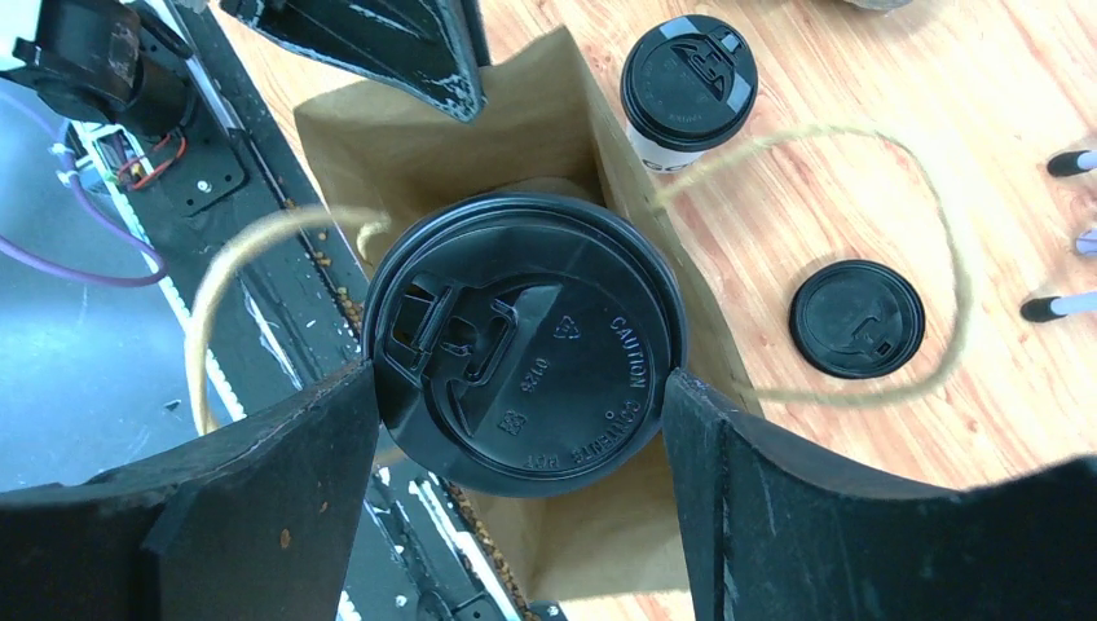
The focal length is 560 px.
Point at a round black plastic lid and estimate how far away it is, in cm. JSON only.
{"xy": [691, 70], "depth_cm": 36.3}
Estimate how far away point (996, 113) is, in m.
0.464
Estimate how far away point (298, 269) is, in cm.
48.8
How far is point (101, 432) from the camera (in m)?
0.487
